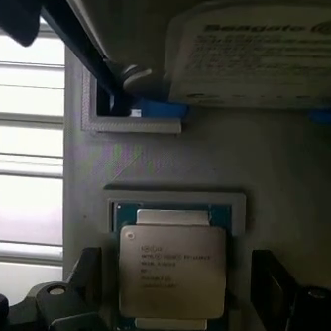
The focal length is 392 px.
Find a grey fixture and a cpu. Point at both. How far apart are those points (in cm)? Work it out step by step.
Grey fixture: pixel (323, 193), depth ≈ 16.3 cm
Cpu: pixel (172, 253), depth ≈ 15.2 cm
Gap in the image plane ≈ 6.8 cm
Depth gap = 16.3 − 15.2 = 1.1 cm
Total distance = √(gap in the image plane² + depth gap²) = √(6.8² + 1.1²) = 6.9 cm
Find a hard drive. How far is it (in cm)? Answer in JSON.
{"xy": [303, 44], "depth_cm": 5.8}
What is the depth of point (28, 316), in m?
0.096
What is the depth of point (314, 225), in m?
0.164
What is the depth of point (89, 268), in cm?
12.5
